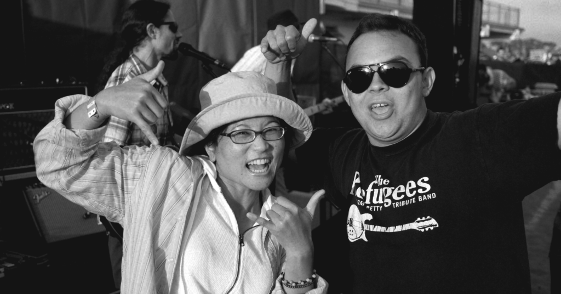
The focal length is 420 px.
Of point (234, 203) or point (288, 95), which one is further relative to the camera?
point (288, 95)

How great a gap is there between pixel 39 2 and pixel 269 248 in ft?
11.1

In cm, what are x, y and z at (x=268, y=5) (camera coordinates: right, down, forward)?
(-16, -198, 589)

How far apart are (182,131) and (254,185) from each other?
2485mm

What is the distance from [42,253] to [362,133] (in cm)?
248

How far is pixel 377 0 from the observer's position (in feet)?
60.8

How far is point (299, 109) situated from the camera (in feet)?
5.84

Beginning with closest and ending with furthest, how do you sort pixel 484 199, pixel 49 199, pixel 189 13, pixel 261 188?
pixel 484 199, pixel 261 188, pixel 49 199, pixel 189 13

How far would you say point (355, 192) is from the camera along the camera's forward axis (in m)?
1.70

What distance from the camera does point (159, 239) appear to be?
1552 millimetres

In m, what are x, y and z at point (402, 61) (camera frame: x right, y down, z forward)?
(0.47, -0.33, 1.64)

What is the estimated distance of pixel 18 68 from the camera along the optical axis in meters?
3.65

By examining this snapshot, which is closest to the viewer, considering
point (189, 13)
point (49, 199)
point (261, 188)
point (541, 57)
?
point (261, 188)

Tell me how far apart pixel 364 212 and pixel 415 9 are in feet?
8.49

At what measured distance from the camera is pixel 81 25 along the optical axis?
4082 millimetres

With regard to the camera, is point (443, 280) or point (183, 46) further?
point (183, 46)

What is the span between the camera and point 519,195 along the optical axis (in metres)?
1.42

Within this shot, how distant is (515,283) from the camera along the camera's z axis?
4.76 ft

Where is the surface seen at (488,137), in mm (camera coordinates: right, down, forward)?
(715, -33, 1446)

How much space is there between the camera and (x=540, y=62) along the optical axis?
45.8 ft

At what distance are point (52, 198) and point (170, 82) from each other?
2.05 m

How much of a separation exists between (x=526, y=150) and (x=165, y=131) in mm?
2140

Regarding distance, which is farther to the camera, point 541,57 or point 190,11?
point 541,57
